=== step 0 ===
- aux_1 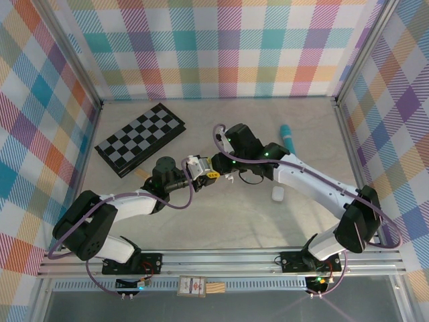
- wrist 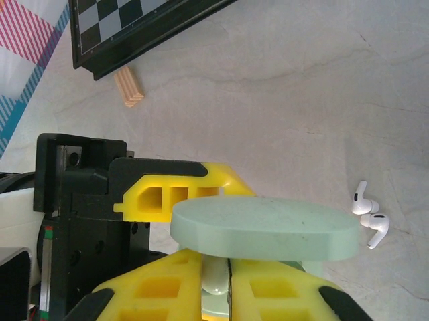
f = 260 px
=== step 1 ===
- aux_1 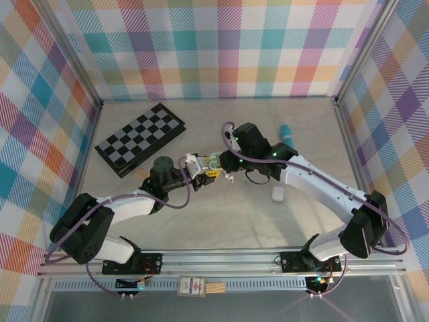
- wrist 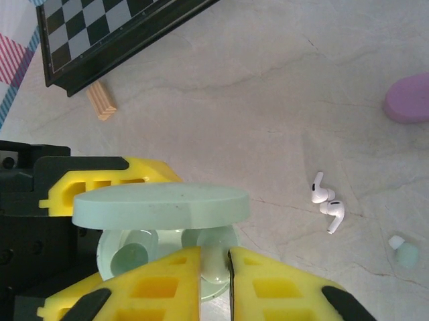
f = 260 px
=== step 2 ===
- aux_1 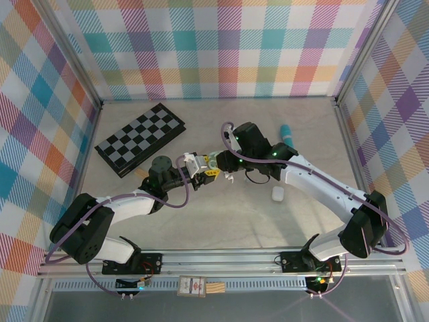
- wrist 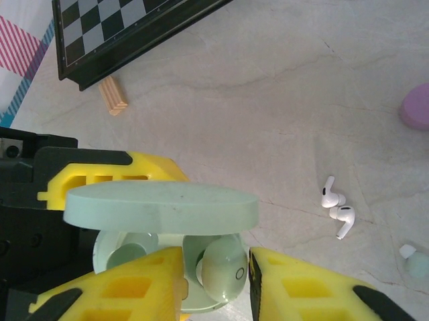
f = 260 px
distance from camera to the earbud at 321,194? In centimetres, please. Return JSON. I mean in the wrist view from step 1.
{"result_cm": 26}
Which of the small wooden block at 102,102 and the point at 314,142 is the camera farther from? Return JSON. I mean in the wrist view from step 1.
{"result": "small wooden block at 102,102"}
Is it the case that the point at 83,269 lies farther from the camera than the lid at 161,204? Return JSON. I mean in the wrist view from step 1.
{"result": true}
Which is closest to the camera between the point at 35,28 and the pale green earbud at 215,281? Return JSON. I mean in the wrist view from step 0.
{"result": "pale green earbud at 215,281"}
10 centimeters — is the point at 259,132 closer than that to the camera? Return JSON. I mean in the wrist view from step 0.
{"result": false}
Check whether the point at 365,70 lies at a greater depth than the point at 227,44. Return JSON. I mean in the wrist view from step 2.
{"result": false}
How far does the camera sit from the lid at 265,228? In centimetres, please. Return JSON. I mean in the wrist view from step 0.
{"result_cm": 7}
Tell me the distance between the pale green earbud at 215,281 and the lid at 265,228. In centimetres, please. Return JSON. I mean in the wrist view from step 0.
{"result_cm": 3}
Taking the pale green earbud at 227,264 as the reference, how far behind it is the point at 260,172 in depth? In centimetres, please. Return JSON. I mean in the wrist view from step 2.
{"result_cm": 22}
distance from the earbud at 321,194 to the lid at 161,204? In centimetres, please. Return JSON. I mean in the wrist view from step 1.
{"result_cm": 22}
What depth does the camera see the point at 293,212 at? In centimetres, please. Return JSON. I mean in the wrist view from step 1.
{"result_cm": 28}
